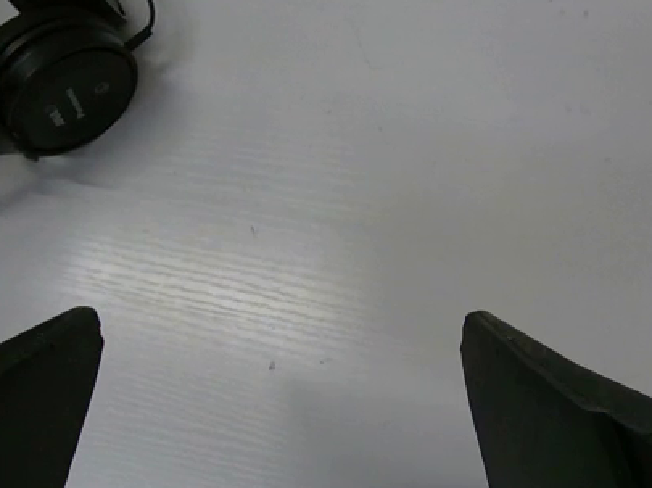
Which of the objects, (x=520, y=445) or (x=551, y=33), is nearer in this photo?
(x=520, y=445)

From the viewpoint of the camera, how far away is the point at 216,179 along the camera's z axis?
0.971 ft

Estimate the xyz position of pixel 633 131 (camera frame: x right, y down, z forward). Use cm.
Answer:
(13.2, -4.8, 27.4)

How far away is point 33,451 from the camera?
0.11 meters

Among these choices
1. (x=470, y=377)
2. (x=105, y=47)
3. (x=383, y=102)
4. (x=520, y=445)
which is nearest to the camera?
(x=520, y=445)

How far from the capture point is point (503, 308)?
267 mm

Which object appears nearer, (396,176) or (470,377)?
(470,377)

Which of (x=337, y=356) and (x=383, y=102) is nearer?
(x=337, y=356)

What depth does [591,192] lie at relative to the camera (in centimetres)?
27.2

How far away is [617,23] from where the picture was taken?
0.28 m

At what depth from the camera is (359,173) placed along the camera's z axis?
287 mm

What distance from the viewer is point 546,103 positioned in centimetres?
28.2

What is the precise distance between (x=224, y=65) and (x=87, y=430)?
183mm

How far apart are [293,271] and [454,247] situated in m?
0.07

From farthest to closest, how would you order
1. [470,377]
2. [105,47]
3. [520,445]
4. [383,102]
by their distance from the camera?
[383,102], [105,47], [470,377], [520,445]

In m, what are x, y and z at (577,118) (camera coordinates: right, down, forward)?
(0.109, -0.055, 0.279)

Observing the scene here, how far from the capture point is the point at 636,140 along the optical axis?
273mm

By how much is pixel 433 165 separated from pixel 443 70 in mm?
46

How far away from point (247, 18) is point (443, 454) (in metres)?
0.22

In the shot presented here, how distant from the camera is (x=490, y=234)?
27.4 centimetres

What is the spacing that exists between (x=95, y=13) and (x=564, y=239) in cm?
22.6

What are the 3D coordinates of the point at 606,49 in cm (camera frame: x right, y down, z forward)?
(12.4, -8.6, 28.3)

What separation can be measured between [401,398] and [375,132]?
0.12 metres
